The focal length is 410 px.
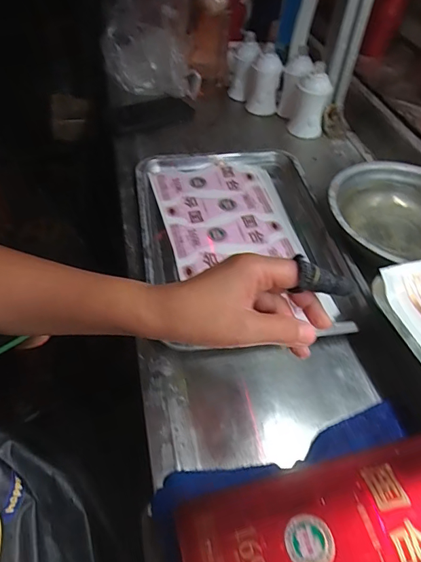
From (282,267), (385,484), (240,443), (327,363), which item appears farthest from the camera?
(327,363)

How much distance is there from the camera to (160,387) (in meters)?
0.413

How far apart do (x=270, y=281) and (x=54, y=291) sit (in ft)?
0.556

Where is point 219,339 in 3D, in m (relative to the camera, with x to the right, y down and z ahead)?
(0.006, 0.040, 0.288)

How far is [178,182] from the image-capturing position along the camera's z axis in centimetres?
62.0

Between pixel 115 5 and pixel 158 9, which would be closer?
pixel 158 9

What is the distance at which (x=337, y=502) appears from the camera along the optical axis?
0.254 metres

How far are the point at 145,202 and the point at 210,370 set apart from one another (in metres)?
0.258

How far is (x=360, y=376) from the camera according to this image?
1.469ft

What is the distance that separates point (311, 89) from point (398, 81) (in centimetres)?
29.4

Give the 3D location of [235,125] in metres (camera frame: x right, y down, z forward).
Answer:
(0.047, -0.293, 0.754)

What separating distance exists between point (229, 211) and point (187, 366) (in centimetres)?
24.8

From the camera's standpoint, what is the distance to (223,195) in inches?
23.71

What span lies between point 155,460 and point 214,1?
2.392 ft

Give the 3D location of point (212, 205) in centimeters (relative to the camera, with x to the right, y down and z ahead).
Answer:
(0.1, -11.0, 58.8)

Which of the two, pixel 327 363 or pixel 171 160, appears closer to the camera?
pixel 327 363

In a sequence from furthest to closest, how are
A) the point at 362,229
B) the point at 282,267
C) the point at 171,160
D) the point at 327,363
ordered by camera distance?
1. the point at 171,160
2. the point at 362,229
3. the point at 327,363
4. the point at 282,267

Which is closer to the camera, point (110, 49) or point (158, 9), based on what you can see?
point (158, 9)

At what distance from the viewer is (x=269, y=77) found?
2.386ft

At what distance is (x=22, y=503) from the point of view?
1.028ft

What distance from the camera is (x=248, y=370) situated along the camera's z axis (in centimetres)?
43.6

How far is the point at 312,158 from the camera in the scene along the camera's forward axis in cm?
69.2

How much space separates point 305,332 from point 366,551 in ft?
0.426
